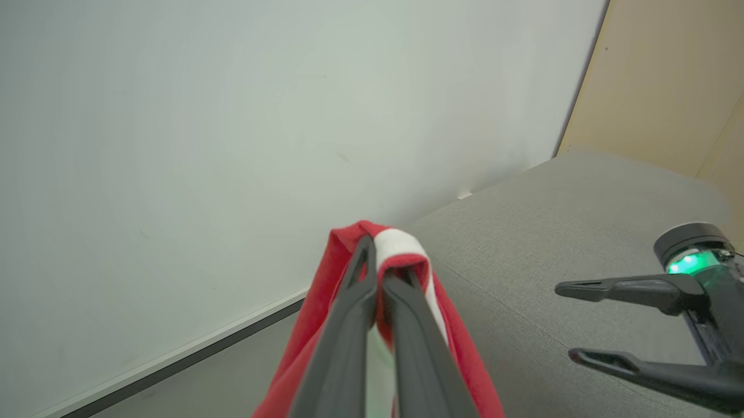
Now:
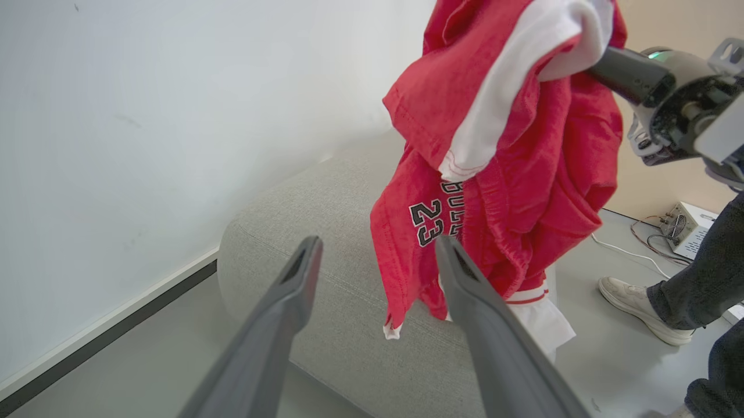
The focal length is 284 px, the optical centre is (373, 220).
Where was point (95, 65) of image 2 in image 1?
[336, 119]
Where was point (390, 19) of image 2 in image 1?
[548, 59]
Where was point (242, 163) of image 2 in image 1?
[405, 189]
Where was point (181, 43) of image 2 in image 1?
[384, 101]
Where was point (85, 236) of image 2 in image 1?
[306, 231]
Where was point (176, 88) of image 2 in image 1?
[376, 133]
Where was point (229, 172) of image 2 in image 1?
[396, 195]
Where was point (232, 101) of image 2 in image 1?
[408, 140]
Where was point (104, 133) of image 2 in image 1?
[331, 164]
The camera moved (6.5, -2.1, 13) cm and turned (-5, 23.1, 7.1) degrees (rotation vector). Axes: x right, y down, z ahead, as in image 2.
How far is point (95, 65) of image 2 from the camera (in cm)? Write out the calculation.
Same point in image 1: (336, 119)
Lens distortion: too large to triangulate
Depth ≈ 40.5 cm
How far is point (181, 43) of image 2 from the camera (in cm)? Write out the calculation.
Same point in image 1: (384, 101)
Lens distortion: too large to triangulate
Depth ≈ 49.8 cm
